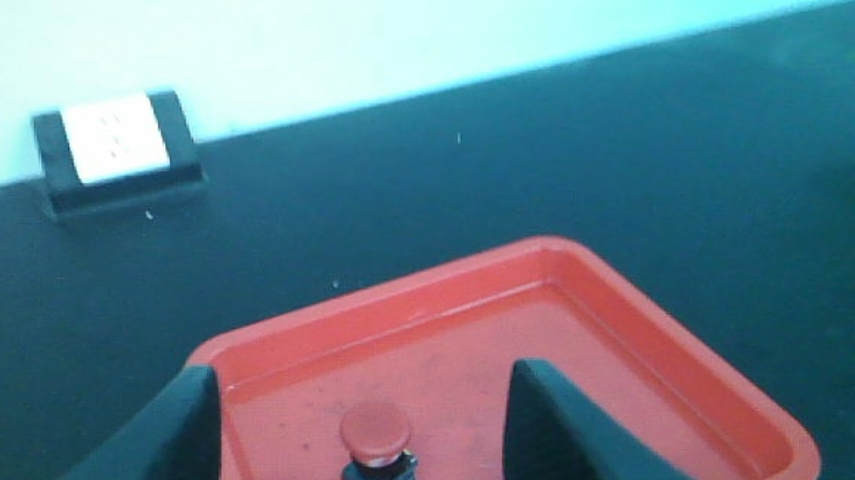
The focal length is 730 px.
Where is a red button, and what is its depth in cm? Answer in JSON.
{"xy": [374, 427], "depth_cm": 38.9}
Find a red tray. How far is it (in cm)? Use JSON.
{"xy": [430, 341], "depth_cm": 55.0}
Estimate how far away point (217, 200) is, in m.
0.73
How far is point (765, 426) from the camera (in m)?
0.45
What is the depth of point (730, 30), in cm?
105.3
